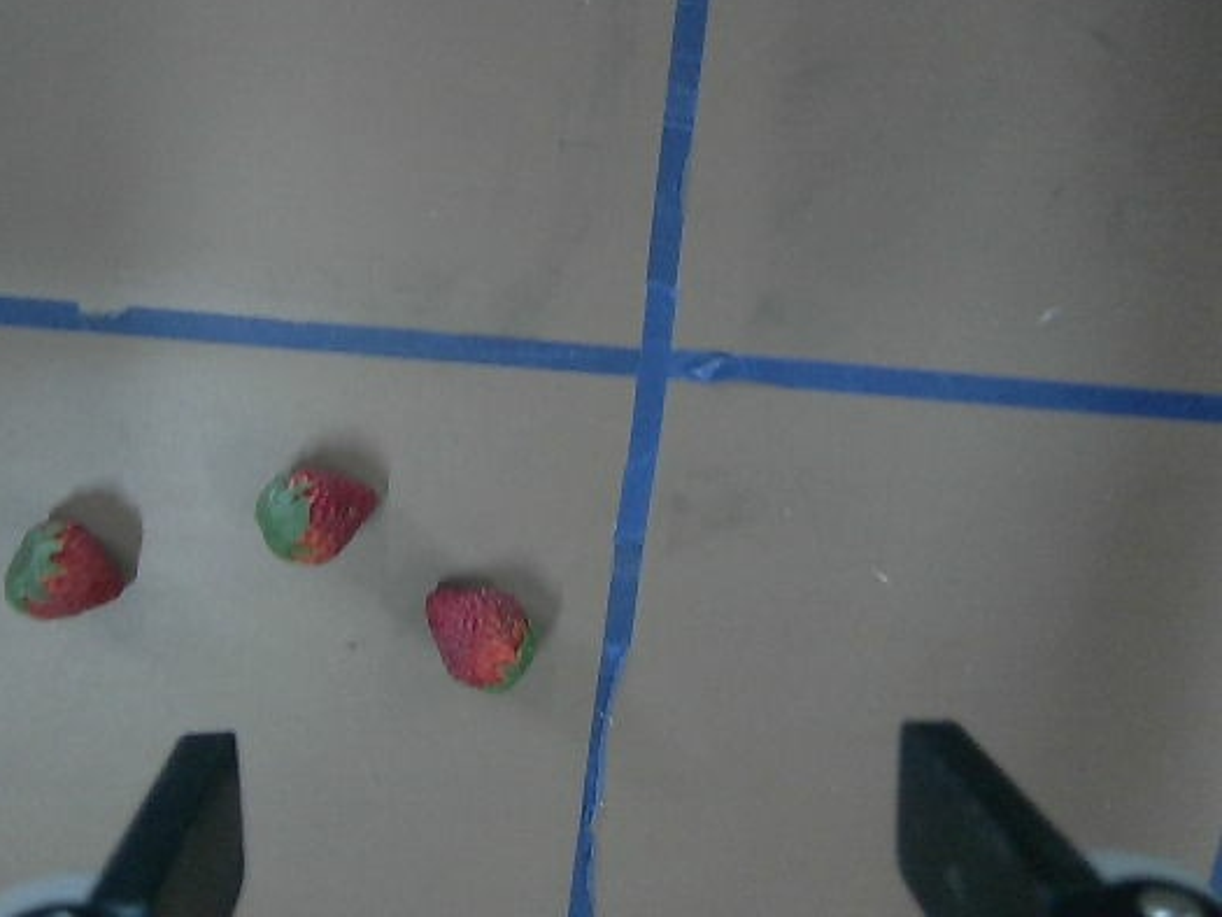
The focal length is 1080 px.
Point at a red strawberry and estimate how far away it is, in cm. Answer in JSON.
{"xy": [308, 510], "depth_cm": 33.7}
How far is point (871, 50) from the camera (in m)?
0.334
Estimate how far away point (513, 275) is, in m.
0.350
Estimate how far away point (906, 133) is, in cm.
34.0
